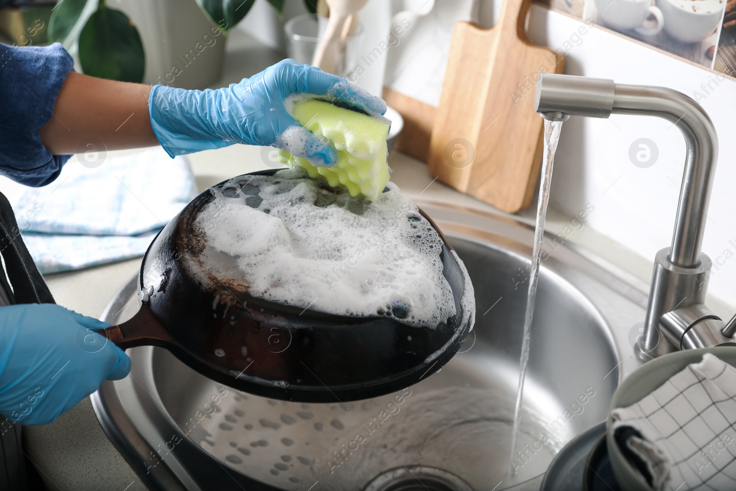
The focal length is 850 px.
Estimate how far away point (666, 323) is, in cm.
67.2
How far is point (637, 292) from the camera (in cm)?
77.6
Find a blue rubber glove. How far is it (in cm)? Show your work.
Location: (252, 112)
Endpoints: (151, 121), (382, 101)
Size in pixels = √((382 - 151)² + (121 - 101)²) = 232 px
Actual size ≈ 18.8 cm
Depth = focal length × actual size / size in pixels = 850 × 18.8 / 232 = 68.9 cm
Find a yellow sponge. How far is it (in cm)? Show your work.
Location: (348, 146)
Endpoints: (295, 101), (385, 182)
Size in pixels = √((385 - 295)² + (182 - 101)²) = 121 px
Actual size ≈ 9.1 cm
Depth = focal length × actual size / size in pixels = 850 × 9.1 / 121 = 63.9 cm
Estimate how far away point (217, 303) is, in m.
0.57
